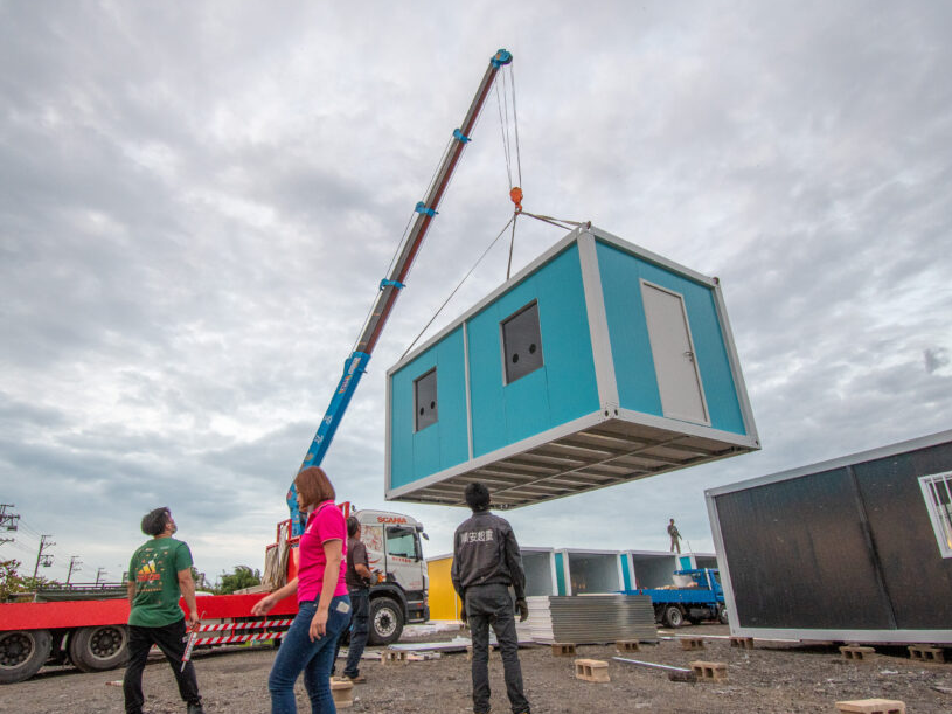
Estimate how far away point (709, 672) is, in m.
5.949
